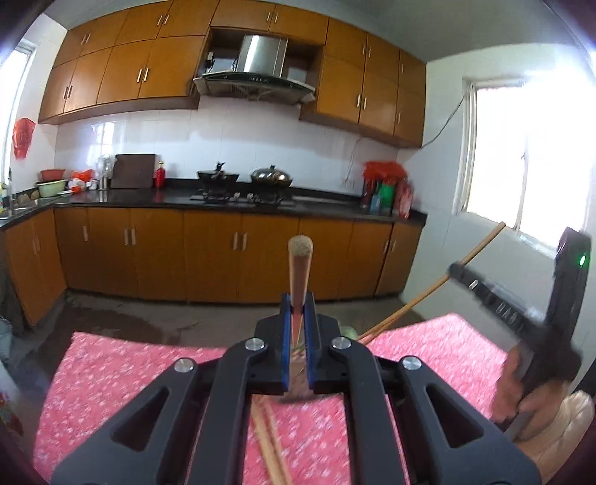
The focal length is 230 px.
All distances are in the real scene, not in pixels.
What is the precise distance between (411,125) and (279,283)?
182.5 centimetres

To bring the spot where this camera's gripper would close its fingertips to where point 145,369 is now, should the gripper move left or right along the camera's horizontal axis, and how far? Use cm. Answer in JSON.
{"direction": "left", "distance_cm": 31.0}

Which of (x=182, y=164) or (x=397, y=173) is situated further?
(x=397, y=173)

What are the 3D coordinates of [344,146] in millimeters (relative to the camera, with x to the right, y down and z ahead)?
(451, -930, 2019)

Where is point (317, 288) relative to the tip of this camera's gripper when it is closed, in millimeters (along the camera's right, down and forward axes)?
(166, 320, 1635)

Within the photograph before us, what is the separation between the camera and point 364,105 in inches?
61.44

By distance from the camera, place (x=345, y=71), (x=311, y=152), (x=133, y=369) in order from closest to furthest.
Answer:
(x=133, y=369) → (x=345, y=71) → (x=311, y=152)

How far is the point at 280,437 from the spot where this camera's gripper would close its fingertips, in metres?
0.327

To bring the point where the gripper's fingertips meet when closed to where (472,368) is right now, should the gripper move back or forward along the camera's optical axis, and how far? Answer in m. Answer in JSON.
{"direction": "forward", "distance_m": 0.305}

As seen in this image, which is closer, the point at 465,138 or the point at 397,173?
the point at 465,138

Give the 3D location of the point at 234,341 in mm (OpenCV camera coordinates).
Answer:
(-390, 613, 1306)

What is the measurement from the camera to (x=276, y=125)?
5.890 ft

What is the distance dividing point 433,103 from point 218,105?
1.970m

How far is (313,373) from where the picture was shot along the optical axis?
0.067 meters

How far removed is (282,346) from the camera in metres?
0.079

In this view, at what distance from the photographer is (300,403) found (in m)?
0.360

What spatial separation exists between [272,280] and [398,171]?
1.563 m

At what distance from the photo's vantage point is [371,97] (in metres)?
1.550

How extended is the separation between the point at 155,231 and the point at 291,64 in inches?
71.20

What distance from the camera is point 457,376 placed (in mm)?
414

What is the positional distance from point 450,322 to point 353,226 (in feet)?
3.528

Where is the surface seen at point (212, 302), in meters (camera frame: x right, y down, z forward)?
(-0.648, 0.455, 1.639)

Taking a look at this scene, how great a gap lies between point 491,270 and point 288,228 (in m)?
1.504

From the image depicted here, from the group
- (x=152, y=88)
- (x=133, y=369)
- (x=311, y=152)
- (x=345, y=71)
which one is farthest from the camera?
(x=311, y=152)

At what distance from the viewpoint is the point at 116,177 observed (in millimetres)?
1455

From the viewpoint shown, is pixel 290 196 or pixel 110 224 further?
pixel 290 196

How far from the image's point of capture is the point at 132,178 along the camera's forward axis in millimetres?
1508
